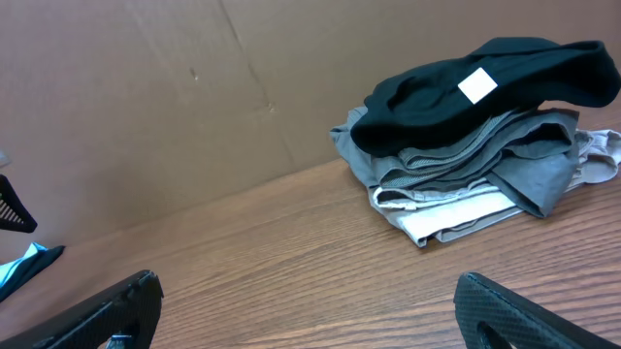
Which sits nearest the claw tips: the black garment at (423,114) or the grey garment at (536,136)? the black garment
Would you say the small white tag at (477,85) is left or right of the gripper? right
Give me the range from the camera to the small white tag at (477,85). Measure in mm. 305 mm
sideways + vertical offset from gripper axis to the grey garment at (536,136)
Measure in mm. right: 227 mm / down: 25 mm
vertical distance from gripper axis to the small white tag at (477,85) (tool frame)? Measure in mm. up: 22 mm
